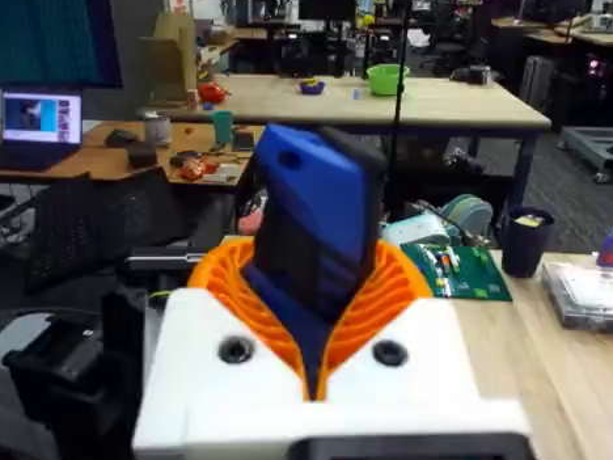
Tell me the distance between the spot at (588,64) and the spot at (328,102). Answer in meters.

approx. 3.06m

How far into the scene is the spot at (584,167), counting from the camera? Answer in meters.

approx. 3.54m

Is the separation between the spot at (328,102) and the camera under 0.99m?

no

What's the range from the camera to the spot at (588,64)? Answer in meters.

approx. 4.18m

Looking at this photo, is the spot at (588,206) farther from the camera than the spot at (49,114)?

yes

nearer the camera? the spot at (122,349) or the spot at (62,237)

the spot at (122,349)

